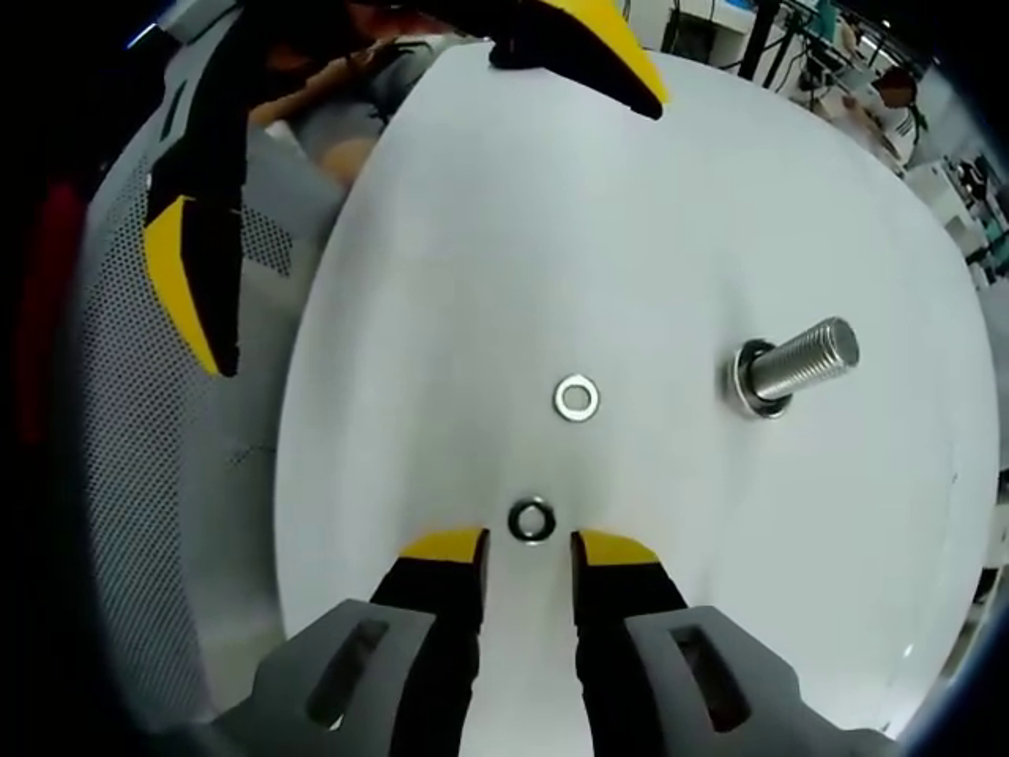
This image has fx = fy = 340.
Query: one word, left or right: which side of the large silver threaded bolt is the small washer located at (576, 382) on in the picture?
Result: left
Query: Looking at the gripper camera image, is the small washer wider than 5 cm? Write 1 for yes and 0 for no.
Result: 0
